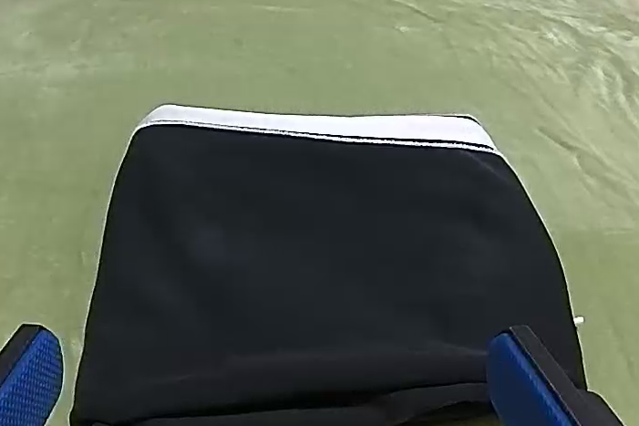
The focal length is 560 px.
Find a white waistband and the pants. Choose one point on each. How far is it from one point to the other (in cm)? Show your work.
White waistband: pixel (320, 127), depth ~ 46.2 cm
Pants: pixel (320, 273), depth ~ 36.8 cm
Gap in the image plane ~ 10.5 cm
Depth gap = 46.2 - 36.8 = 9.4 cm
Distance = sqrt(gap in the image plane**2 + depth gap**2) = sqrt(10.5**2 + 9.4**2) = 14.1 cm
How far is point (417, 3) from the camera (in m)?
0.879
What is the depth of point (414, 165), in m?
0.436
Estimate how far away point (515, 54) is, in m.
0.774
